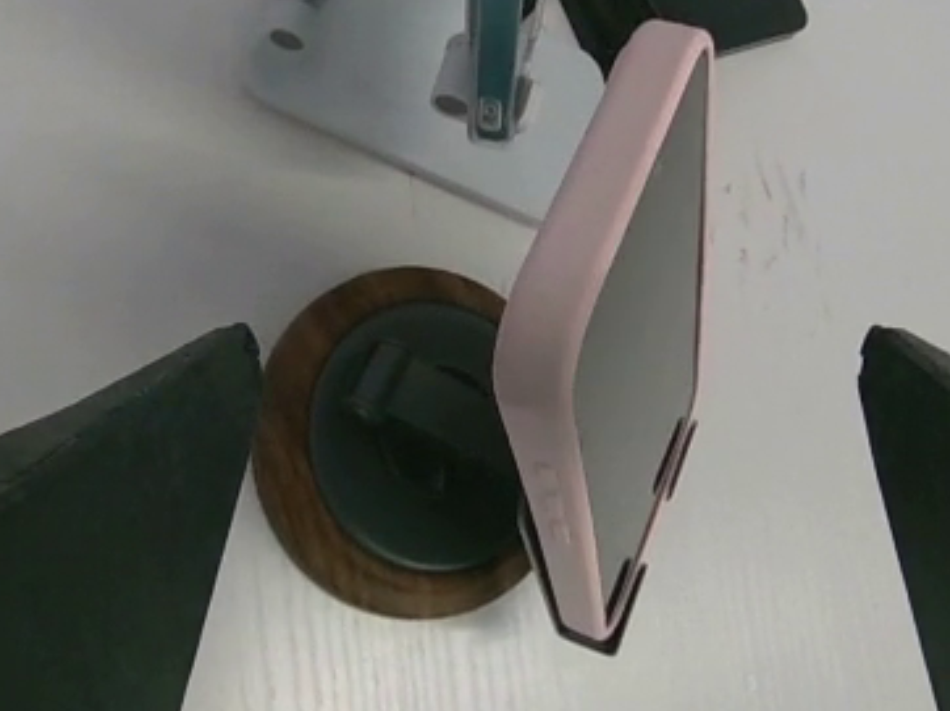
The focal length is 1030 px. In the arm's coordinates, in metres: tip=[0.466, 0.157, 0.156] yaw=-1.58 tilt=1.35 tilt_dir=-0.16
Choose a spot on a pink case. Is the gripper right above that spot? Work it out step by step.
Pink case: at (557, 284)
Going straight down, the gripper lands at: (556, 352)
Gap right in the image ≈ -0.005 m
Gap up in the image ≈ 0.008 m
Image right, in the arm's axes = (cos(yaw), sin(yaw)) = (cos(-1.58), sin(-1.58)) = (-0.009, -1.000)
Image up, in the arm's axes = (-sin(yaw), cos(yaw)) = (1.000, -0.009)
Move = gap right × image right + gap up × image up = -0.005 × (-0.009, -1.000) + 0.008 × (1.000, -0.009) = (0.008, 0.005) m
Target = tip + move = (0.466, 0.157) + (0.008, 0.005) = (0.474, 0.162) m
Distance to move = √(0.008² + 0.005²) = 0.009 m
Lined up (within 0.02 m)? 0.009 < 0.02, so yes
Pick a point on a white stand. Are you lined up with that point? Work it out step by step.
White stand: at (360, 27)
Going straight down, the gripper lands at: (556, 352)
Gap right in the image ≈ 0.011 m, ignoring height (the point only appears left of the landing spot because of the viewpoint)
Gap up in the image ≈ 0.134 m
Image right, in the arm's axes = (cos(yaw), sin(yaw)) = (cos(-1.58), sin(-1.58)) = (-0.009, -1.000)
Image up, in the arm's axes = (-sin(yaw), cos(yaw)) = (1.000, -0.009)
Move = gap right × image right + gap up × image up = 0.011 × (-0.009, -1.000) + 0.134 × (1.000, -0.009) = (0.134, -0.012) m
Target = tip + move = (0.466, 0.157) + (0.134, -0.012) = (0.600, 0.145) m
Distance to move = √(0.134² + (-0.012)²) = 0.135 m
Lined up (within 0.02 m)? 0.135 ≥ 0.02, so no
